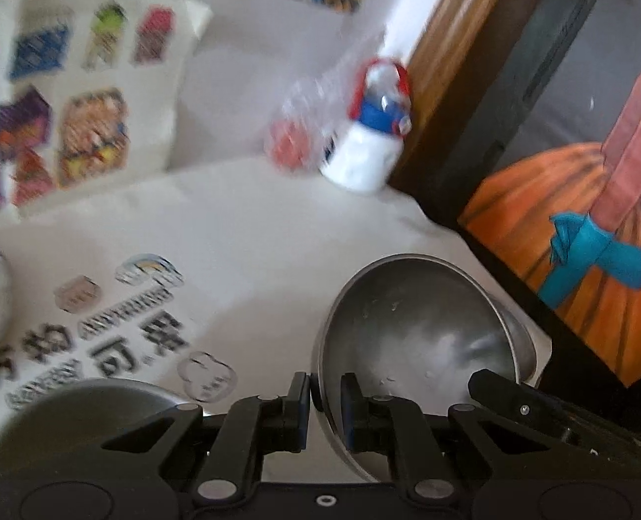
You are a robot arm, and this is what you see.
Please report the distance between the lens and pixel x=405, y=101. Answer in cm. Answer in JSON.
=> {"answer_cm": 47.2}
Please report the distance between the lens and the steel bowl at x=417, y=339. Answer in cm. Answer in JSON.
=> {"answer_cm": 19.4}
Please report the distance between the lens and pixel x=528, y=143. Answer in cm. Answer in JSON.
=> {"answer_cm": 64.0}
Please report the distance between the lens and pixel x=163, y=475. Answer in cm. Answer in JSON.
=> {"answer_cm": 6.0}
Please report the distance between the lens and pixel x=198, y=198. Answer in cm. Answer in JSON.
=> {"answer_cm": 40.8}
